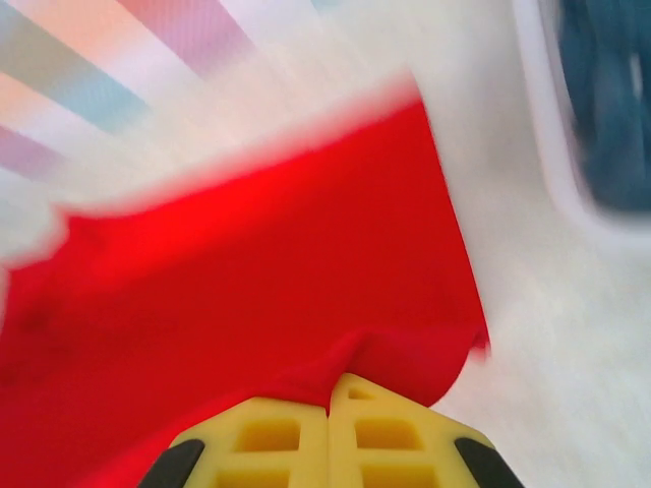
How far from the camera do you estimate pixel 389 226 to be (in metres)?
0.332

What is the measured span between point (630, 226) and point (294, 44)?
1.247 ft

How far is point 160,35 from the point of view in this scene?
1.536 feet

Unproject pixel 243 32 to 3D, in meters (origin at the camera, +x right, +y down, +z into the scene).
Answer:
(-0.095, -0.263, 0.488)

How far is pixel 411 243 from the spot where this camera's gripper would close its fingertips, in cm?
24.4

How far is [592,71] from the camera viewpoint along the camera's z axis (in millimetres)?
276

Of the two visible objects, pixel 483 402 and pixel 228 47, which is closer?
pixel 483 402

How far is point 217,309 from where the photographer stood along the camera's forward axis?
13.88 inches

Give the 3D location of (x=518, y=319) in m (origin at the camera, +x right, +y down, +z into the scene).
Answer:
(0.146, 0.055, 0.295)

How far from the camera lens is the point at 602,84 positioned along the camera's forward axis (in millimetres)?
270

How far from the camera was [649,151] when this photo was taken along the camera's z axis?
0.819 ft

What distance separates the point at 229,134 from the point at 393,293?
28.3cm

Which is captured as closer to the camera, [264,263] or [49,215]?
[264,263]

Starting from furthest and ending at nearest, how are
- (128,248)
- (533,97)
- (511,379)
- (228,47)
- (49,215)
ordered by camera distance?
(49,215)
(228,47)
(128,248)
(533,97)
(511,379)

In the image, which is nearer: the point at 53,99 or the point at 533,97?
the point at 533,97

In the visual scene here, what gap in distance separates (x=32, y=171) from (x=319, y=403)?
0.736 meters

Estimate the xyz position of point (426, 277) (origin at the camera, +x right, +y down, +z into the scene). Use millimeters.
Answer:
(83, 25, 313)

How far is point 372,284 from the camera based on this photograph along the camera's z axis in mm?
317

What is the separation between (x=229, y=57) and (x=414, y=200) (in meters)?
0.328

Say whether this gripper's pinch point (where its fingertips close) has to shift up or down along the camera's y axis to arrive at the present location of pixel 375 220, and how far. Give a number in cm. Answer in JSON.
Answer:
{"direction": "up", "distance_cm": 5.6}

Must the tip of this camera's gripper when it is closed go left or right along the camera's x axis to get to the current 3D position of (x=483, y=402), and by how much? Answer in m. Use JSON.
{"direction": "right", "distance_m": 0.118}

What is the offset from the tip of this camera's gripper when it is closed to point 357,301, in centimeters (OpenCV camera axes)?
(2.7, 0.9, 22.2)

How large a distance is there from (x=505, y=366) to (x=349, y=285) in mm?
129

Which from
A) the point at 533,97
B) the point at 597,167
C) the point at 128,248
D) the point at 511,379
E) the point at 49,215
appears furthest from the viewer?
the point at 49,215

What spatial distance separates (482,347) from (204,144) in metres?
0.376

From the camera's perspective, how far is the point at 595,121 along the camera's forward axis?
26.3cm

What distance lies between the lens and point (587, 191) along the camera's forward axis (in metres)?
0.272
